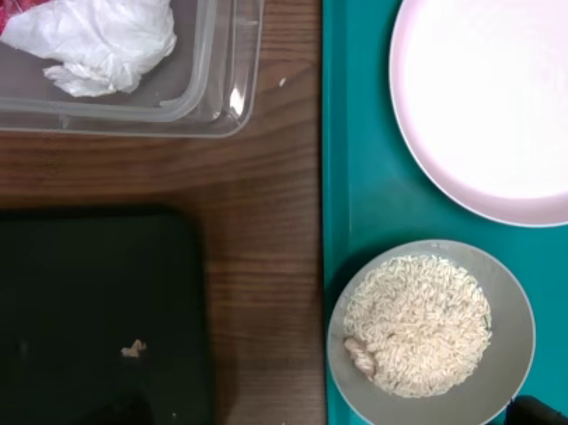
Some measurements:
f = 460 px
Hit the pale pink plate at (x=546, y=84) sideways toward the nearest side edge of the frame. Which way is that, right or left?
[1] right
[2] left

[1]

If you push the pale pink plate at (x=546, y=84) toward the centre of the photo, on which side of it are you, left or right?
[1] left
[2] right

[2]

